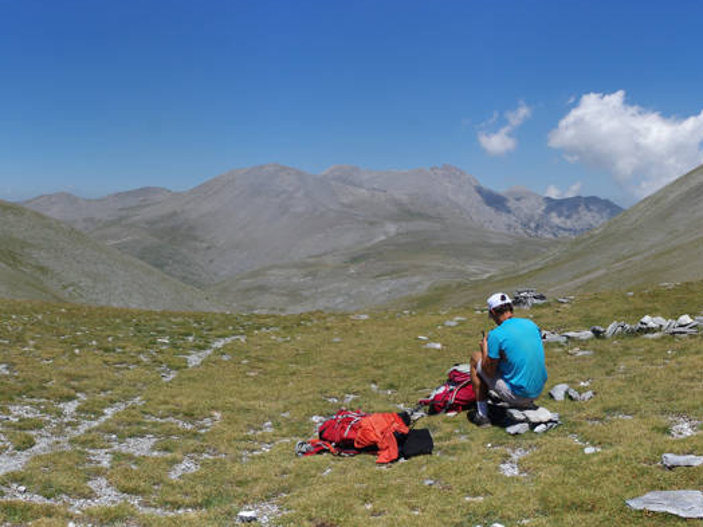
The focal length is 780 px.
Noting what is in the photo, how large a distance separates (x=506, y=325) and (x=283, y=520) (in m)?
7.87

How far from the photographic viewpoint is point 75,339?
37912mm

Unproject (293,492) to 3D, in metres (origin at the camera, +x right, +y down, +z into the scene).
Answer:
(-1.14, 4.70, 16.28)

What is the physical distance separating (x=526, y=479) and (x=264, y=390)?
46.8ft

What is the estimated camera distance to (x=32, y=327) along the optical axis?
40.0 metres

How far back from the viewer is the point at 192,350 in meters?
38.1

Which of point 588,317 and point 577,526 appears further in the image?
point 588,317

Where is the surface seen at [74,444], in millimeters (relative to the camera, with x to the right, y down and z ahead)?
(-7217, 4759, 21228)

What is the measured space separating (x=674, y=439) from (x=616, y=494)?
4.00 m

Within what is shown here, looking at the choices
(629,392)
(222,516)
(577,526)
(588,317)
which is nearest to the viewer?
(577,526)

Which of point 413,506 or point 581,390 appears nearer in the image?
point 413,506

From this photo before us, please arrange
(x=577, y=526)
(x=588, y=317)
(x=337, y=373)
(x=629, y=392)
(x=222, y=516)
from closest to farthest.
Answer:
(x=577, y=526), (x=222, y=516), (x=629, y=392), (x=337, y=373), (x=588, y=317)

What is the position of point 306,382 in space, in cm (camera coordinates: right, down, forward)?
(-158, 446, 2959)

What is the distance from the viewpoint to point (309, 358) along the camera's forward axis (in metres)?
35.2

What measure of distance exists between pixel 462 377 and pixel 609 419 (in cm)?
452

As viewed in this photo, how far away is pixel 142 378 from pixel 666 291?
3004cm

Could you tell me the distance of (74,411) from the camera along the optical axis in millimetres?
25175

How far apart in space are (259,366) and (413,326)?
1117 centimetres

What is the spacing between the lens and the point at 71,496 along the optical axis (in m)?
16.7

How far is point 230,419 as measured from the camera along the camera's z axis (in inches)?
947

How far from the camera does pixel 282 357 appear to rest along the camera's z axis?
36.0 meters

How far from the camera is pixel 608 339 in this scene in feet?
104
